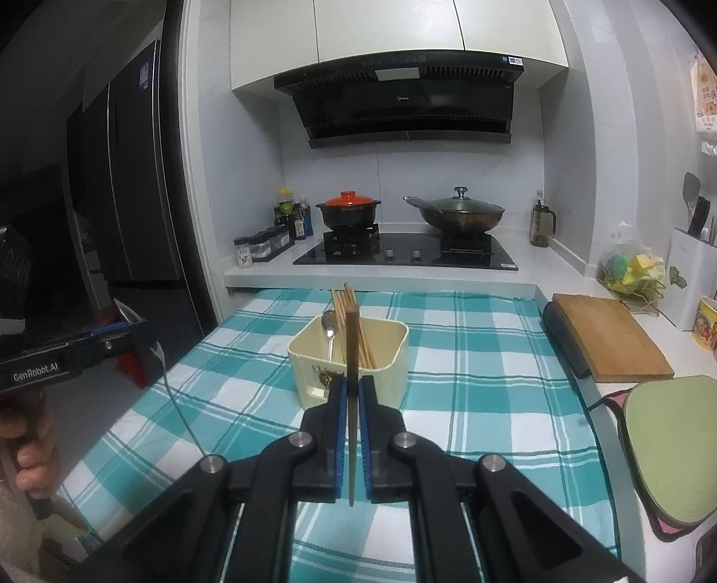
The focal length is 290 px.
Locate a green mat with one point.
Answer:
[677, 445]

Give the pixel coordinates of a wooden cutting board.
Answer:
(608, 334)

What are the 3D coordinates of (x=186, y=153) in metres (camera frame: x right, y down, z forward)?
(-0.555, -0.462, 0.739)

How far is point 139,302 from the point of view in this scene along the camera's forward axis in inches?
44.54

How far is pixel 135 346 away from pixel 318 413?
141 mm

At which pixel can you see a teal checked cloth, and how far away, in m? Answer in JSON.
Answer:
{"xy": [472, 356], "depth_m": 0.540}

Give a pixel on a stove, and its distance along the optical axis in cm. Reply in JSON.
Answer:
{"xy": [402, 254], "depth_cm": 99.5}

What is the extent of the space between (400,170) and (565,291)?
34.86 inches

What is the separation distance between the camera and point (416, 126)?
3.412ft

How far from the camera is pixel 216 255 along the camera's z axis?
3.058ft

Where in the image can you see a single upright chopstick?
(352, 342)

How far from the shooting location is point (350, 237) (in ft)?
3.581

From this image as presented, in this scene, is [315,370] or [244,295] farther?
[244,295]

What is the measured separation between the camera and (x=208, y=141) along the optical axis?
81.5 cm

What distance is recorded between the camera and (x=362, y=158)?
49.02 inches

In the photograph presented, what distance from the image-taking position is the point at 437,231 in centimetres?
125.6

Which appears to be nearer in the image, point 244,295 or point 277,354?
point 277,354

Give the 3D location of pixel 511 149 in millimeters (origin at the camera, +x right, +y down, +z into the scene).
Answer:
(686, -644, 1042)

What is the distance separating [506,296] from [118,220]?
5.292 feet

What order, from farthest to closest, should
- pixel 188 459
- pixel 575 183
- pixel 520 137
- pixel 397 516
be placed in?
pixel 520 137
pixel 575 183
pixel 188 459
pixel 397 516

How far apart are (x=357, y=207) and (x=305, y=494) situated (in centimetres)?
101.9

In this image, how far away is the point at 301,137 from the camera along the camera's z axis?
126.3 cm
